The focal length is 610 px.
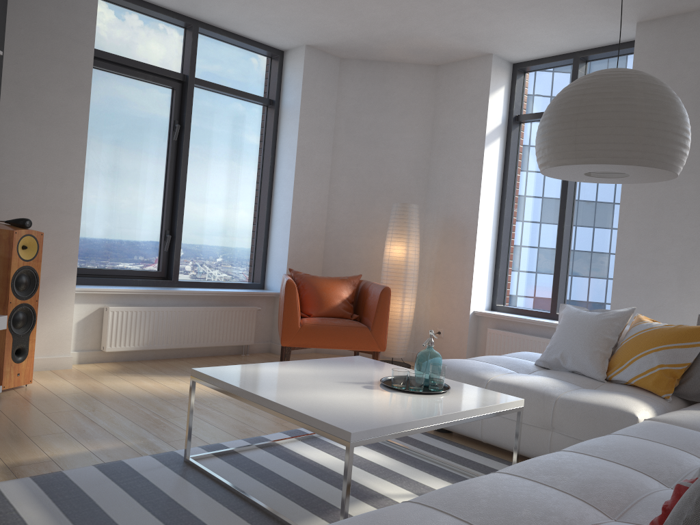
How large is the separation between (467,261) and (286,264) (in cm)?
174

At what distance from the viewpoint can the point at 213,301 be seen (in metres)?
5.51

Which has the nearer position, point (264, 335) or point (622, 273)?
point (622, 273)

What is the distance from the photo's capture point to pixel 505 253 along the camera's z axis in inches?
233

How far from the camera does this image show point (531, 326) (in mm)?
5365

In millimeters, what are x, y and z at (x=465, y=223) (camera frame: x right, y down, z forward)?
(1095, -367, 5760)

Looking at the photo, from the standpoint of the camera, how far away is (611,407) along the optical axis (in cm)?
289

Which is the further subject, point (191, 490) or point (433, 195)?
point (433, 195)

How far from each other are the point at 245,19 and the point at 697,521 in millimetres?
5237

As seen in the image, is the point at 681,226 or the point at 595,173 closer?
the point at 595,173

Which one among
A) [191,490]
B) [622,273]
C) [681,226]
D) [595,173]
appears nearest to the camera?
[191,490]

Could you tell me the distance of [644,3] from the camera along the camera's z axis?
4339 mm

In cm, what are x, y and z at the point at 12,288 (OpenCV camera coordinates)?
(-207, 16, 371)

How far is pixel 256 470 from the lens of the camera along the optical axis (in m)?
2.78

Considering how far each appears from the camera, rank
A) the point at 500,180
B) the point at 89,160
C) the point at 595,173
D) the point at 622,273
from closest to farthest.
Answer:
the point at 595,173 → the point at 622,273 → the point at 89,160 → the point at 500,180

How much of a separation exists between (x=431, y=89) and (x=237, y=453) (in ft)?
14.2

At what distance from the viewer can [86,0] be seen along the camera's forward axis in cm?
444

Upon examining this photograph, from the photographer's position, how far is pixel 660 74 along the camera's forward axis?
14.9 ft

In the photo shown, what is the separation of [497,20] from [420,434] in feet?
10.9

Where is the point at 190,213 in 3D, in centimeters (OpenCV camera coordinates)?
(-148, -45, 563)

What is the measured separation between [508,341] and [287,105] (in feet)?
10.1

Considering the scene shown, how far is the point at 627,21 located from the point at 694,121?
96 cm

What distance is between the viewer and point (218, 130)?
18.9 ft
